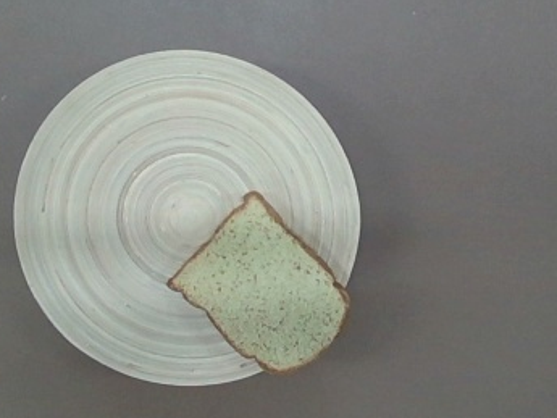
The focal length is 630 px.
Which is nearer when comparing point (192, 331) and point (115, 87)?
point (115, 87)

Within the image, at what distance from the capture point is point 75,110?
0.52 meters

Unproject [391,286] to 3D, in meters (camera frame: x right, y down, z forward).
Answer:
(0.108, 0.074, 0.605)

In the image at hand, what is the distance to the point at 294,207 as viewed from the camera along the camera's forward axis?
56.3 cm

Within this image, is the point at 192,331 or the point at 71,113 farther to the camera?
the point at 192,331

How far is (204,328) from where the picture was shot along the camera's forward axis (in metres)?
0.58

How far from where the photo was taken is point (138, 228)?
1.870ft

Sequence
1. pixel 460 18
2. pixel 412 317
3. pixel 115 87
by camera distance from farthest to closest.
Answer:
pixel 412 317, pixel 460 18, pixel 115 87

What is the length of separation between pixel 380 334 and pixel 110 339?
0.841 feet

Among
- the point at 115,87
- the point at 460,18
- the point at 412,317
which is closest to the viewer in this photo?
the point at 115,87

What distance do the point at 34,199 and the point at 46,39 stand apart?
141mm

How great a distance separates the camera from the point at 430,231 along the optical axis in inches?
23.51

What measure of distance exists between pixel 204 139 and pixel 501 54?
280 millimetres

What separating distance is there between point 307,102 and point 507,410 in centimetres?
37.5

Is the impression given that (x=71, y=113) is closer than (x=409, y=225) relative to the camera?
Yes

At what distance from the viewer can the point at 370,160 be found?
582mm

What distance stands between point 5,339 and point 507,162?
19.80 inches

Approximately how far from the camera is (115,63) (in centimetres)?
51.4

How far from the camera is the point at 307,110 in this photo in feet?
1.75

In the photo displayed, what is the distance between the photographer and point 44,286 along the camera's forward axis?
554 millimetres

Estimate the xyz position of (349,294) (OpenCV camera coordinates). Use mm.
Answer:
(68, 82, 605)

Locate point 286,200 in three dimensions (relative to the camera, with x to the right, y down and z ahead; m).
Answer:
(0.007, -0.007, 0.564)

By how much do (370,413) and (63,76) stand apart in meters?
0.43
